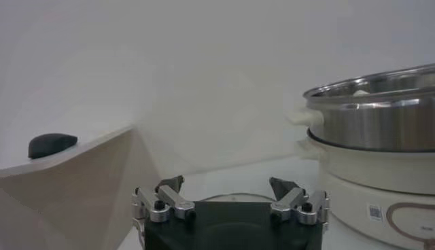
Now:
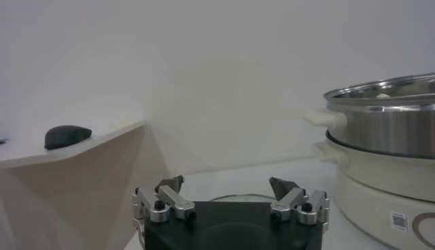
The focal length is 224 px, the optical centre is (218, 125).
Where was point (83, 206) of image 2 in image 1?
[74, 213]
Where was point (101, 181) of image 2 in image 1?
[91, 187]
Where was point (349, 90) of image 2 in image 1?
[328, 87]
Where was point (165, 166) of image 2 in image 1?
[155, 168]
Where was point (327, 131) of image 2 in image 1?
[308, 129]
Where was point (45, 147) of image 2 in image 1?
[29, 156]
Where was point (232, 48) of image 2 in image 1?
[216, 50]
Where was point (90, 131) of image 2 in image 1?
[75, 138]
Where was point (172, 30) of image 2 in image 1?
[155, 34]
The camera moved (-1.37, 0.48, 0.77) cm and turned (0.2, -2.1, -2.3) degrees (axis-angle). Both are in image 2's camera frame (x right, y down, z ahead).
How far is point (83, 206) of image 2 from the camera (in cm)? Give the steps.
In image 1: (74, 213)
Lens distortion: small
With the camera's turn undone = (74, 213) rotated by (-0.2, 2.1, 2.3) degrees = (82, 206)
Parallax in x = 82 − 83 = -1 px, too small to triangulate
Depth by eye ≈ 85.5 cm
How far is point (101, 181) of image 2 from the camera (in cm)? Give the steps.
In image 1: (91, 187)
Lens distortion: small
With the camera's turn undone = (91, 187) rotated by (-0.2, 2.1, 2.3) degrees = (99, 182)
Parallax in x = 99 − 101 = -2 px, too small to triangulate
Depth by eye ≈ 81.8 cm
